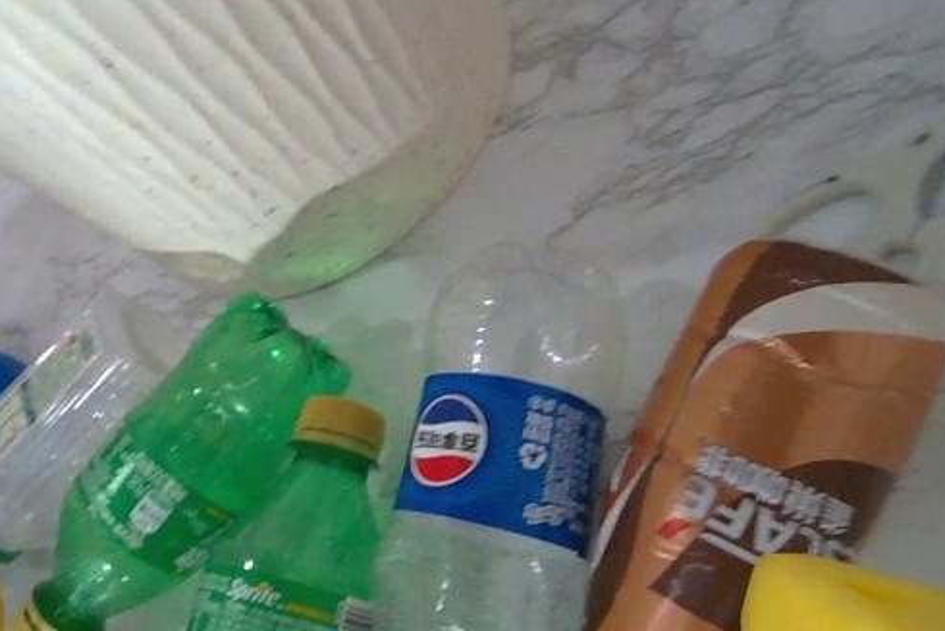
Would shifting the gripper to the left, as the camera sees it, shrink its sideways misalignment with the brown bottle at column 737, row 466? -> no
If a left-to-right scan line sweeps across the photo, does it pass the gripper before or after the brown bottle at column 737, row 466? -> before
